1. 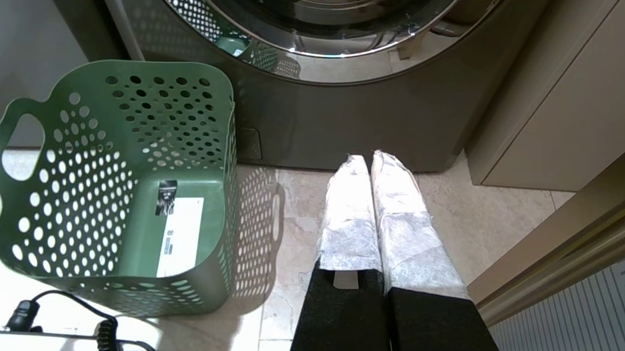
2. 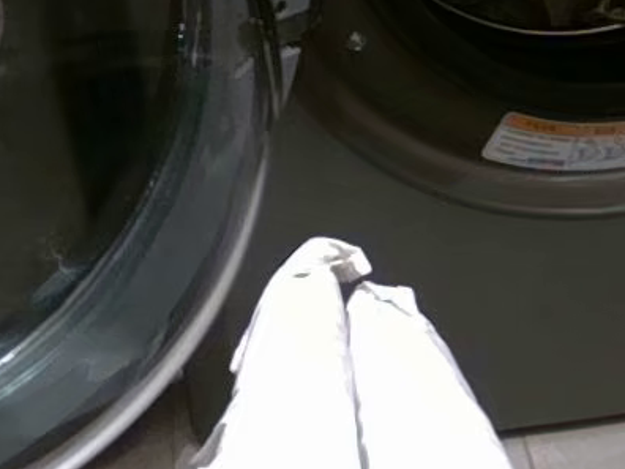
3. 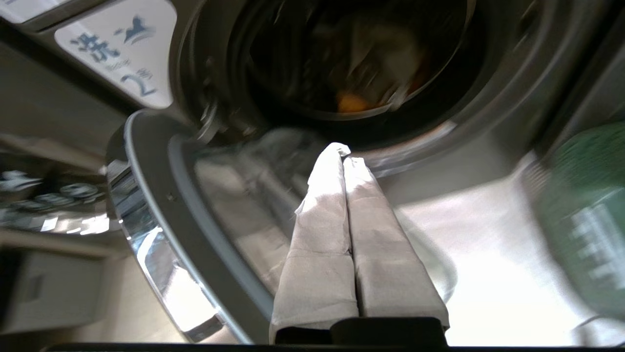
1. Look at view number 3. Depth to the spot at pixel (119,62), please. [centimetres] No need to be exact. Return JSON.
{"value_cm": 36}
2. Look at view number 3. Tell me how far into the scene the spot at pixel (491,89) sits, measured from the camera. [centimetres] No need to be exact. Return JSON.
{"value_cm": 57}
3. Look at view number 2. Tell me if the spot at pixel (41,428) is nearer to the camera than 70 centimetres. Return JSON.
{"value": true}
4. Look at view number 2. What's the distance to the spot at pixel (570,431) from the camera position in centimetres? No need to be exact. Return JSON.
{"value_cm": 98}
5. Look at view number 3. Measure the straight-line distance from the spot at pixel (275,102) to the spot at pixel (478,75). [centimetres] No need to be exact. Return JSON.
{"value_cm": 37}
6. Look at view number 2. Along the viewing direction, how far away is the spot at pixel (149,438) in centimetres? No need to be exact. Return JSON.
{"value_cm": 96}
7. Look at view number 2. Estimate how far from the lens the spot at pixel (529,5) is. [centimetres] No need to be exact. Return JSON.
{"value_cm": 87}
